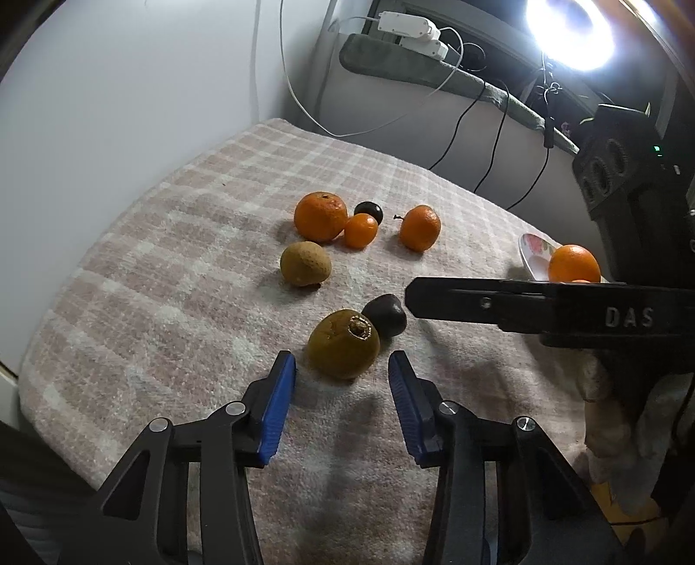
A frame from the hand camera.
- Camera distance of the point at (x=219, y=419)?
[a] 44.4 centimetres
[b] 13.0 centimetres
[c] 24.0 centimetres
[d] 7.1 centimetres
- d
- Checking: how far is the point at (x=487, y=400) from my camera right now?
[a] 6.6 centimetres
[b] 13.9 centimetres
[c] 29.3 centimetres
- b
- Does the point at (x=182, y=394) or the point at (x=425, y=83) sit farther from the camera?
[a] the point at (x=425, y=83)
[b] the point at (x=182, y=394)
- a
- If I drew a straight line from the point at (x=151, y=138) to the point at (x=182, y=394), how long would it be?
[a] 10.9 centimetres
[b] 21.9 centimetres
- b
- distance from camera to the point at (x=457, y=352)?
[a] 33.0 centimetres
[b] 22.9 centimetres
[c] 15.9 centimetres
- c
